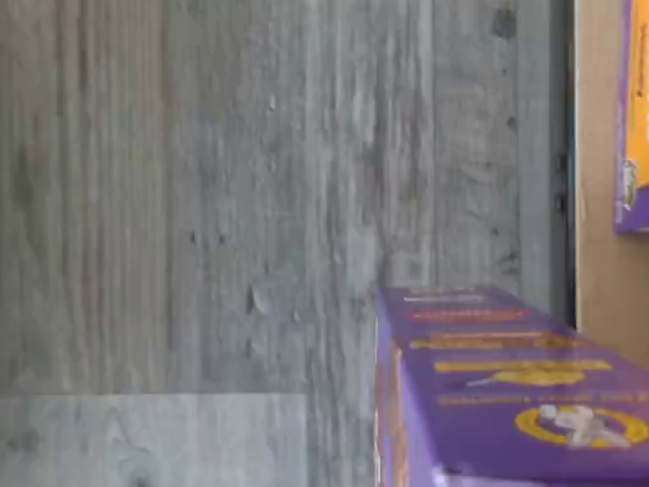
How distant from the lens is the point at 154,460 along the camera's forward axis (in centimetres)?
43.1

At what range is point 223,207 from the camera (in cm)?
43.4

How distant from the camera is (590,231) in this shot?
35.0 centimetres

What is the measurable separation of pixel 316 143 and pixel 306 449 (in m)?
0.17

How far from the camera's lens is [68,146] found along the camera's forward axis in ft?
1.45

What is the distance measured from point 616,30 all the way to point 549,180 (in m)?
0.09

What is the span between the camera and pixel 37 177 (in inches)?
17.48

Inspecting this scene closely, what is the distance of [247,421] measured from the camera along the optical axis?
1.402 feet

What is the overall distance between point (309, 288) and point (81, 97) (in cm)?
17.3

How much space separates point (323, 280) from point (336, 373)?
0.05 meters

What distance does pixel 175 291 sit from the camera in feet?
1.43

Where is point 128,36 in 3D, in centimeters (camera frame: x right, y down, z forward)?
(-11.3, -11.9, 44.3)

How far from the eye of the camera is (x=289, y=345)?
1.401ft

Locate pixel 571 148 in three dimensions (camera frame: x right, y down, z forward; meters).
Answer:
(0.120, -0.046, 0.360)

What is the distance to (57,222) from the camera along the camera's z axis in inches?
17.40

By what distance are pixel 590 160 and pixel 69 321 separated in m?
0.30

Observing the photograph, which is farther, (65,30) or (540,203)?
(65,30)

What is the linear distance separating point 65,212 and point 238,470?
17.9 centimetres

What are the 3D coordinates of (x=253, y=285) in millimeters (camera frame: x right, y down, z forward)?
(-41, 24, 430)
